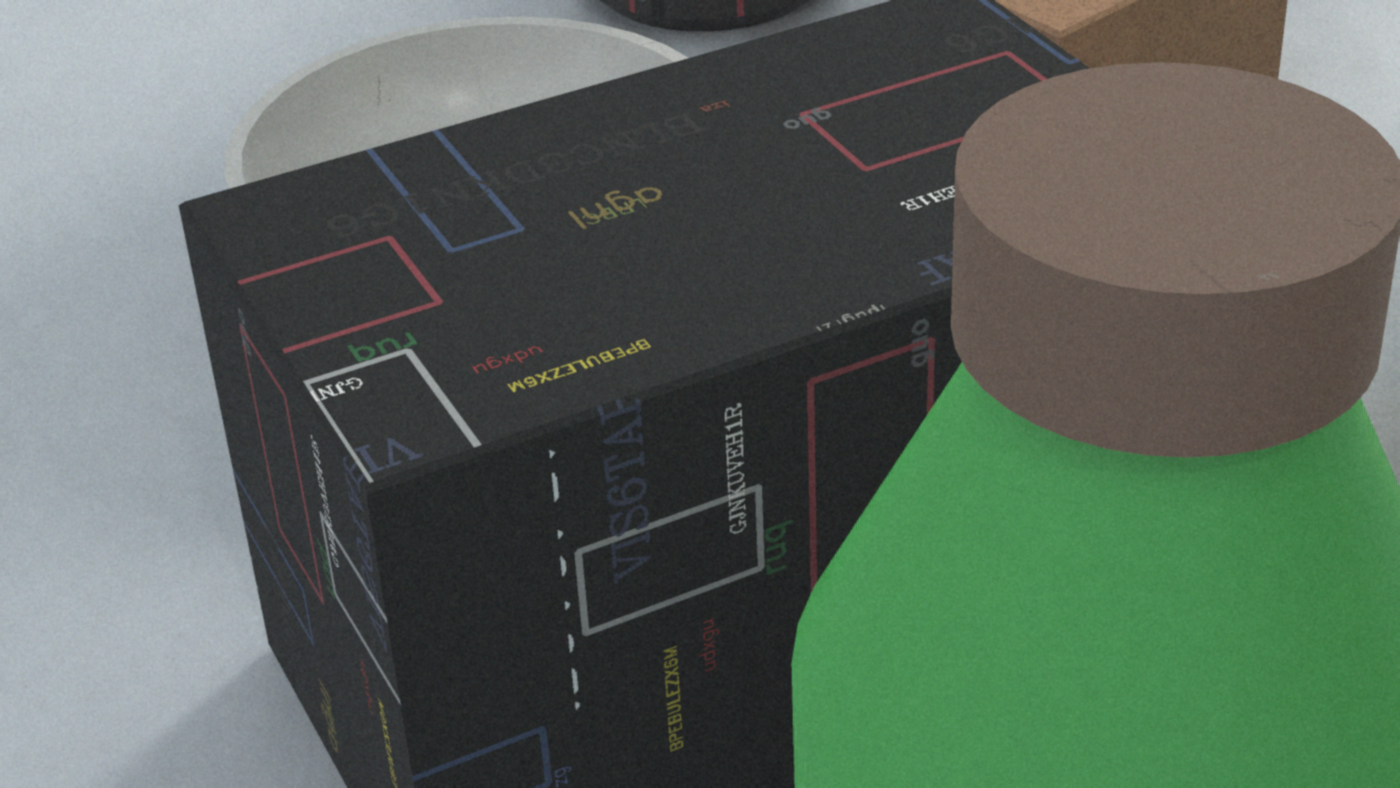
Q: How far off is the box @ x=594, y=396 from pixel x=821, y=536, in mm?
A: 41 millimeters.
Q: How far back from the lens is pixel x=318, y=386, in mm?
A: 266 millimeters.
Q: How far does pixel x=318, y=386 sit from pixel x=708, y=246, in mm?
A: 52 millimeters.
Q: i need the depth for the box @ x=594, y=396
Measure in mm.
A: 262 millimeters.
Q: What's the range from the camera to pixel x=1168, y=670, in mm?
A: 160 millimeters.
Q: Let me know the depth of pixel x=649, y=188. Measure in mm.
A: 298 millimeters.
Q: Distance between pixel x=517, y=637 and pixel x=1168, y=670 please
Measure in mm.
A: 125 millimeters.
